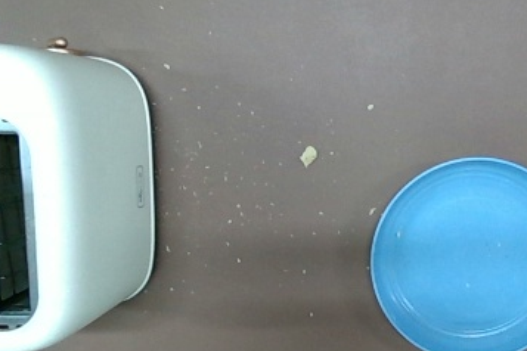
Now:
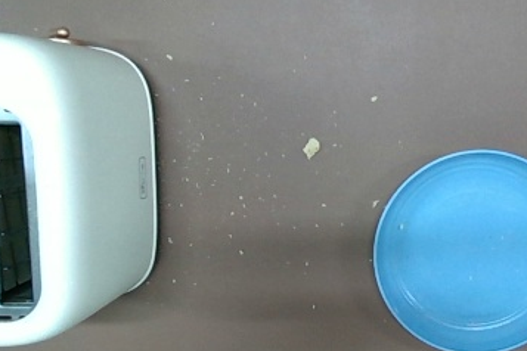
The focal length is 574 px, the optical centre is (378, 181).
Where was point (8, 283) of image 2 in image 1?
[5, 293]
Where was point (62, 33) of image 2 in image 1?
[60, 43]
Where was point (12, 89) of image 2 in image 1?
[10, 99]
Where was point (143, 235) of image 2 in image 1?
[141, 243]
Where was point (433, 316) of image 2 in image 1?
[430, 323]
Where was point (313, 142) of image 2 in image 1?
[310, 150]
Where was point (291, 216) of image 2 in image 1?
[288, 223]
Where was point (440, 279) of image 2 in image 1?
[437, 286]
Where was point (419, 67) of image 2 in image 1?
[416, 75]
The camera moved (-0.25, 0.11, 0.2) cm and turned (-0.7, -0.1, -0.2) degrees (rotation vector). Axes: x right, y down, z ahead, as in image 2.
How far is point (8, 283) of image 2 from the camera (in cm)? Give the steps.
Same point in image 1: (5, 293)
Lens distortion: small
Corrected for the turn = (5, 293) rotated by (0.7, 0.1, 0.2) degrees = (7, 284)
Shift in x = 7 − 8 = -1 px, too small to triangulate
Estimated depth ≈ 41.7 cm
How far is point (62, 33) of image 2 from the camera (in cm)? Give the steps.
Same point in image 1: (60, 43)
Lens distortion: small
Corrected for the turn = (60, 43) rotated by (0.7, 0.1, 0.2) degrees = (61, 35)
Shift in y = 35 − 33 = 2 px, too small to triangulate
Estimated depth ≈ 49.9 cm
